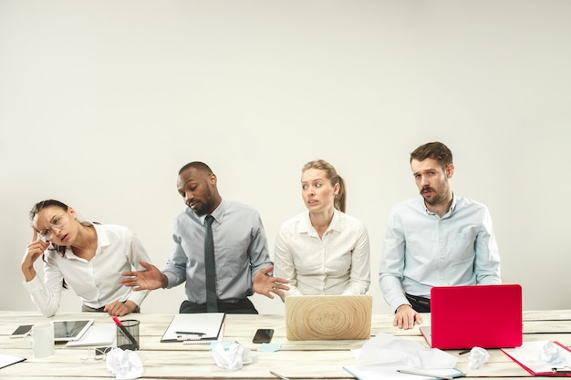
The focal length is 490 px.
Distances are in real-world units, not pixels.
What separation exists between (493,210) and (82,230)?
288cm

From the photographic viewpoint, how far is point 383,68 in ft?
12.2

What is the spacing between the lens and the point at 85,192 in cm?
390

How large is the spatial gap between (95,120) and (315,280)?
222cm

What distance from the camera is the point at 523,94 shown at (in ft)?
12.1

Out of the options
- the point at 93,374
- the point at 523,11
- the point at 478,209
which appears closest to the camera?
the point at 93,374

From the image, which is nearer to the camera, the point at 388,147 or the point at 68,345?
the point at 68,345

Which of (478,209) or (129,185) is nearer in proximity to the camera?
(478,209)

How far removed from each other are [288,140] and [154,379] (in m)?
2.44

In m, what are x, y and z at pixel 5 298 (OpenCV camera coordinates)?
(-2.26, 0.88, 3.99)

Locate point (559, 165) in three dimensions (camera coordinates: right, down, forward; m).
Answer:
(2.06, -0.19, 3.72)

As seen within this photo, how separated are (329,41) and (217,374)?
2.77m

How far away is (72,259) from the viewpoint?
2.70m

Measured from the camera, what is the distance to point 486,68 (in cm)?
370

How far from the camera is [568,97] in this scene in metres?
3.69

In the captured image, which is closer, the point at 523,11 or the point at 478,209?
the point at 478,209

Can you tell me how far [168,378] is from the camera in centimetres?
160

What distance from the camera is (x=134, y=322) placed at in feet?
6.26

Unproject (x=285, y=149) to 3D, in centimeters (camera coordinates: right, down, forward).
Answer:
(0, -31, 378)

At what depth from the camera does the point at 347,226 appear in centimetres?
280

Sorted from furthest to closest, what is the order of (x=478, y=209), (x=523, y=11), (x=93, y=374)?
1. (x=523, y=11)
2. (x=478, y=209)
3. (x=93, y=374)

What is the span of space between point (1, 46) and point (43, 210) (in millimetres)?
2026

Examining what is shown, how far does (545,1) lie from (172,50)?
9.21 feet
